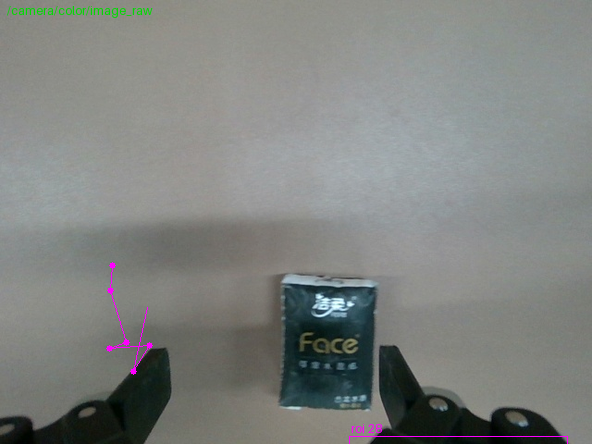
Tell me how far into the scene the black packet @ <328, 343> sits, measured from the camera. approximately 195 millimetres
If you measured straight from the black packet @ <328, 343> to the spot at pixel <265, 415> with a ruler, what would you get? approximately 71 millimetres
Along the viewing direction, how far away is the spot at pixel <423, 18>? approximately 208 millimetres
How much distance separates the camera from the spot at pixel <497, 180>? approximately 215 millimetres
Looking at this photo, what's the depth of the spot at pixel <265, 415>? approximately 223 millimetres
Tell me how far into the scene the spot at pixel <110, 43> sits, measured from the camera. approximately 207 millimetres
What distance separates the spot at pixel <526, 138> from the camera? approximately 213 millimetres
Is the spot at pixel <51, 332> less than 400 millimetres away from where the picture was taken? yes
